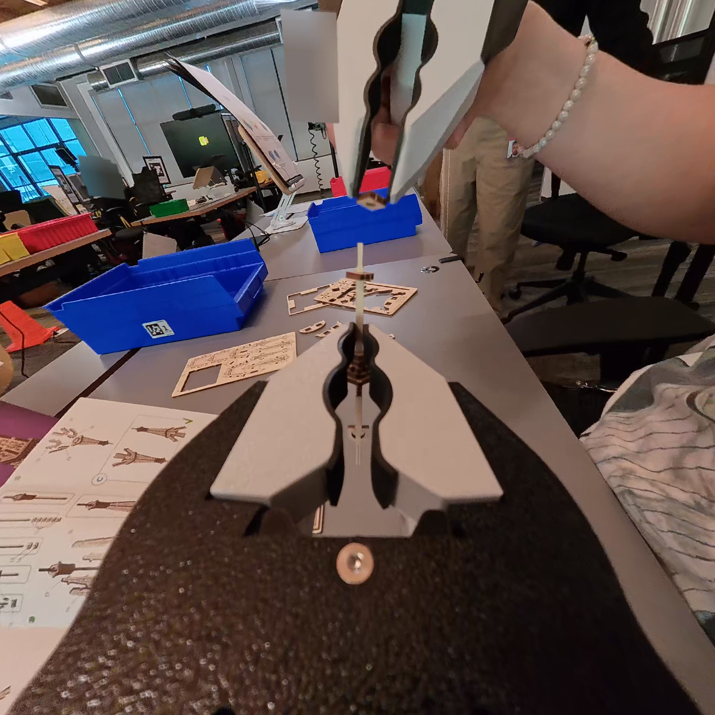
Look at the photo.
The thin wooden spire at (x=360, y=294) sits 13.9 centimetres from the camera.
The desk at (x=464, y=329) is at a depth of 40.0 centimetres.
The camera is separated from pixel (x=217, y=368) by 42.9 centimetres.
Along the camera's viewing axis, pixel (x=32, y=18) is 398.9 centimetres out.
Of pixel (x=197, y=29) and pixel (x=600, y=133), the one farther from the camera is pixel (x=197, y=29).
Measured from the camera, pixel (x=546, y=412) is 27.0 centimetres away.
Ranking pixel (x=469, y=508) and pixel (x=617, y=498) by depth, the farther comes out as pixel (x=617, y=498).
